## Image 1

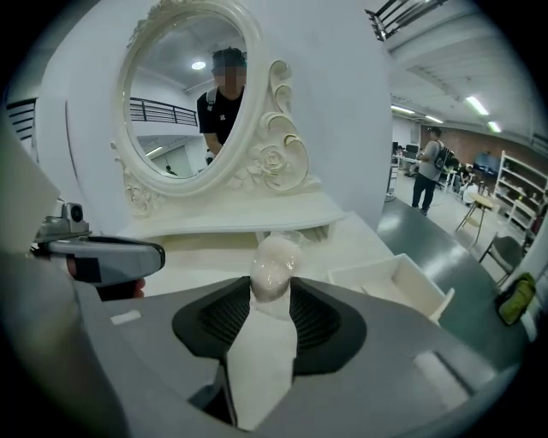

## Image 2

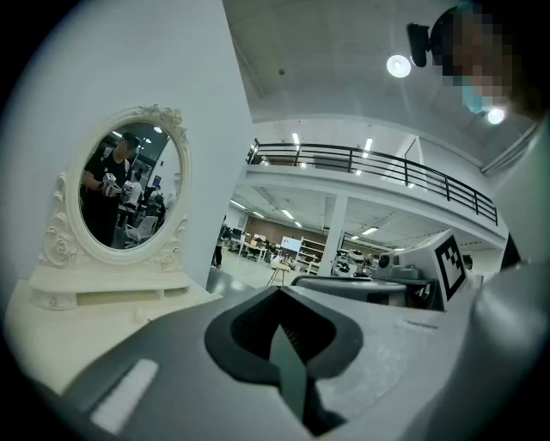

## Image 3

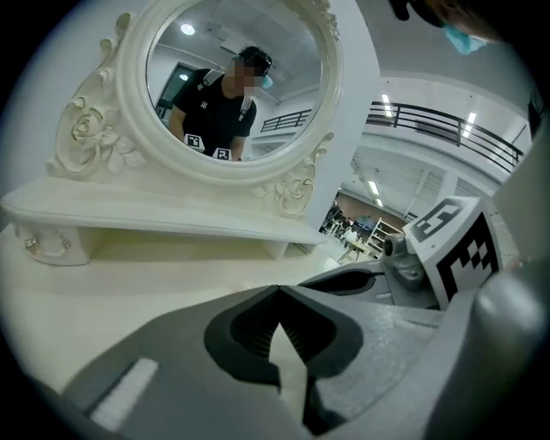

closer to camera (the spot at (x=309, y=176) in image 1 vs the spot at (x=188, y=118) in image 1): the spot at (x=309, y=176) in image 1
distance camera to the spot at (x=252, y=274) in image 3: 0.253m
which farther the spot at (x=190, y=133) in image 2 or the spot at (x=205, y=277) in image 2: the spot at (x=205, y=277) in image 2
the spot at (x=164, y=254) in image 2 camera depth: 0.521m
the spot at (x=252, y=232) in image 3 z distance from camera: 0.227m
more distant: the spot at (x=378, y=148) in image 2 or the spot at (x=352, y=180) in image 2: the spot at (x=378, y=148) in image 2
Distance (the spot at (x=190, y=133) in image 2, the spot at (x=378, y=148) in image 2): 4.915m
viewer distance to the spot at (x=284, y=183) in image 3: 0.359m
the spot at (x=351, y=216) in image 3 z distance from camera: 4.049m
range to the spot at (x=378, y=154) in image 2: 2.320m
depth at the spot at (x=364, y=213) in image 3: 3.870m
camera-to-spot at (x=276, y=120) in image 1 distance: 0.243m
